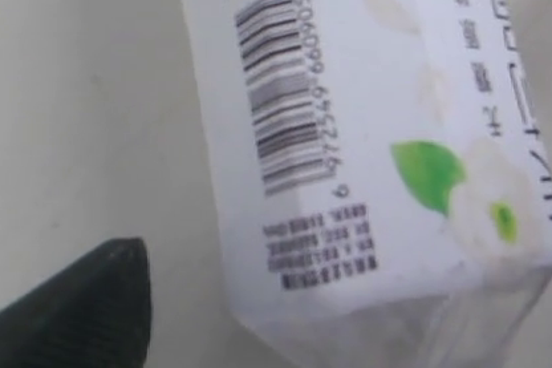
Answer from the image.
Any floral white label in view?
yes
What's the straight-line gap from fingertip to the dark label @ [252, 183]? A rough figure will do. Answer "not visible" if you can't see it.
not visible
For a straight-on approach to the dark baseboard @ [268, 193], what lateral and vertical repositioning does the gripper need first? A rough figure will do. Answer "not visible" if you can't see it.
not visible
